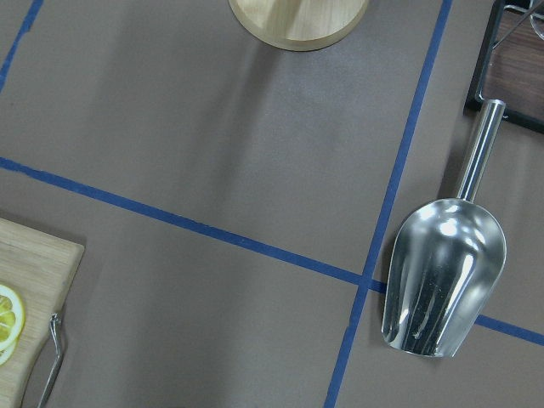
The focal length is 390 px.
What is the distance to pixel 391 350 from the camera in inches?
14.36

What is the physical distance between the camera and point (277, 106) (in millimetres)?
391

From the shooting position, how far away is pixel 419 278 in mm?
344

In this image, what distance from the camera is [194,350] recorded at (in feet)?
1.173

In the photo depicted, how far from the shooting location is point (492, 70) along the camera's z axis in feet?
1.296

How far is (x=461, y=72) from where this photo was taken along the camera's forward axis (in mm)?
404

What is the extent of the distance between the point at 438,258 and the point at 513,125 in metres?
0.172

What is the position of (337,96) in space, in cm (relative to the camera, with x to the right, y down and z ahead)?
(6.5, -10.7, 39.5)

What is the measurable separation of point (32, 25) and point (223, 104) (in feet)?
0.680

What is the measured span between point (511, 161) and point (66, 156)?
1.430ft

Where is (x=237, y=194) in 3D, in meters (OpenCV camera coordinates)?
(-0.034, -0.008, 0.377)

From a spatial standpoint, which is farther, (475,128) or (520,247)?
(520,247)

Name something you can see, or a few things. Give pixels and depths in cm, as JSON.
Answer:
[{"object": "metal scoop", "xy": [442, 277], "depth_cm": 34.0}]

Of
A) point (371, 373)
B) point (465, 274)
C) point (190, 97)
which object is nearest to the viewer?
point (465, 274)

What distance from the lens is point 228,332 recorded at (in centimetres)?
36.1

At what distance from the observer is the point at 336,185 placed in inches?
15.06

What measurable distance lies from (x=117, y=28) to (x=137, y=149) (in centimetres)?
12.7

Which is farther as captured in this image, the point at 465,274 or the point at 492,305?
the point at 492,305
